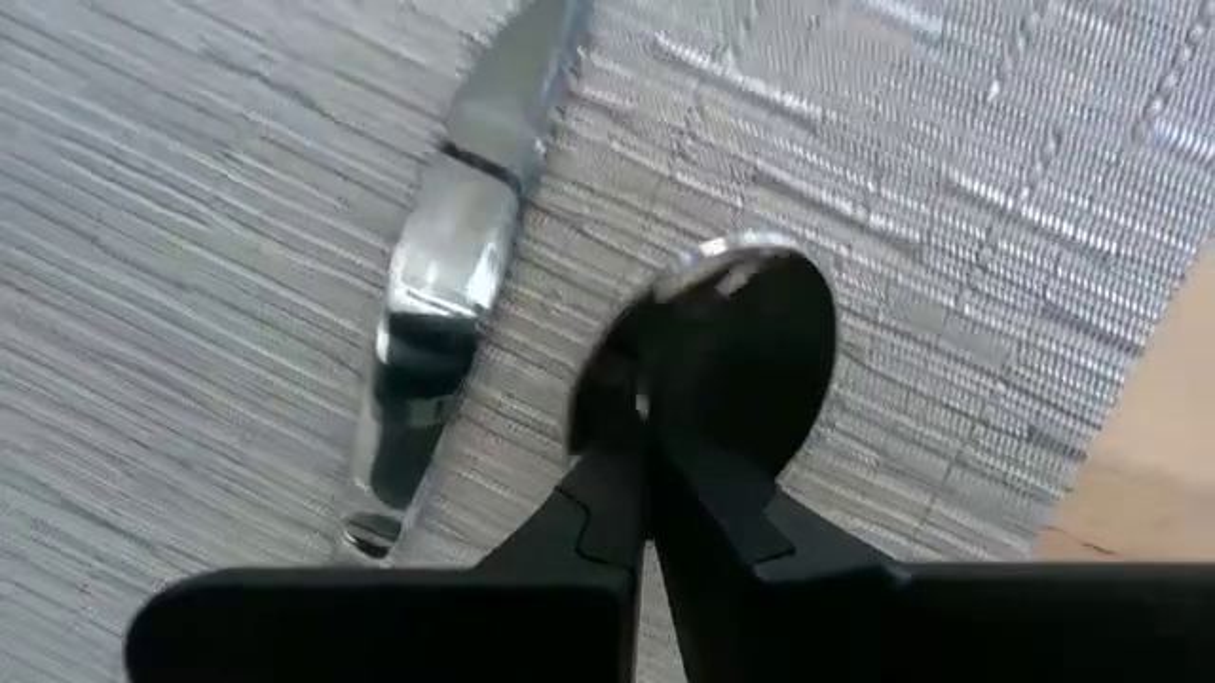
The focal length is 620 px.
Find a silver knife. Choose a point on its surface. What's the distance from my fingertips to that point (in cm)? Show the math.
Where the fingertips would meet: pixel (664, 448), depth: about 10.9 cm
Silver knife: pixel (486, 164), depth: about 11.1 cm
Forward = object depth - fingertip depth = 11.1 - 10.9 = 0.2 cm
Right of the fingertips: about -3.2 cm
Down from the fingertips: about -5.1 cm
Total distance = sqrt(forward^2 + right^2 + down^2) = sqrt(0.2^2 + (-3.2)^2 + (-5.1)^2) = 6.0 cm
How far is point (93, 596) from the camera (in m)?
0.132
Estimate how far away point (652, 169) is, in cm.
10.9
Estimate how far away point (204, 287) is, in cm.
12.0
